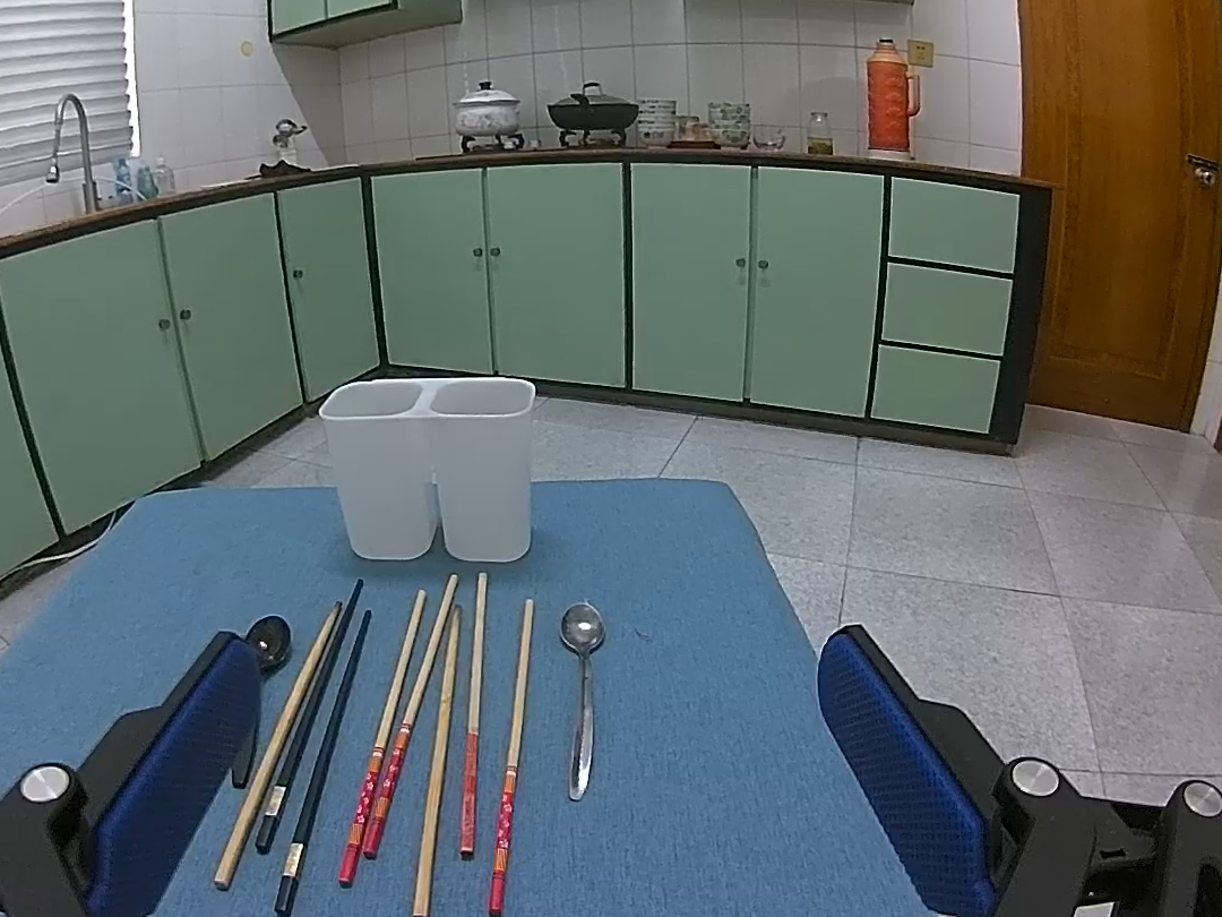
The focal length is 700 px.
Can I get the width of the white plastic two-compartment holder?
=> 14.1 cm.
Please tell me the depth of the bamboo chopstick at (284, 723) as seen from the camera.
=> 35.2 cm.
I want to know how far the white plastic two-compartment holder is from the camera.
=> 48.2 cm.
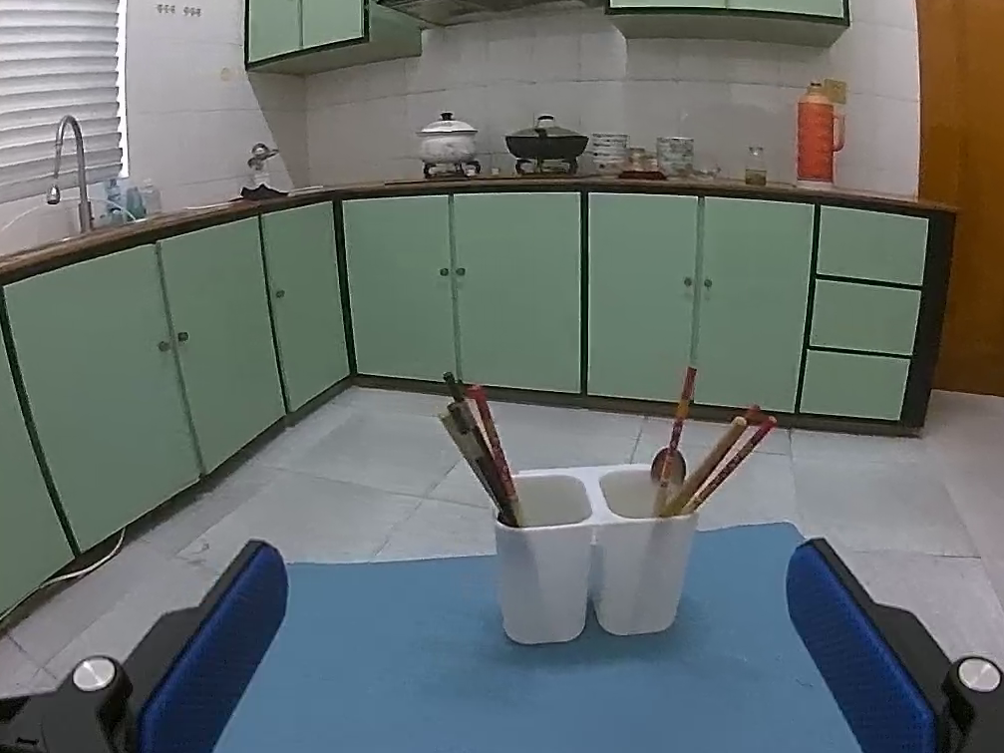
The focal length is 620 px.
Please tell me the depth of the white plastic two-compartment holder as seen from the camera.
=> 41.7 cm.
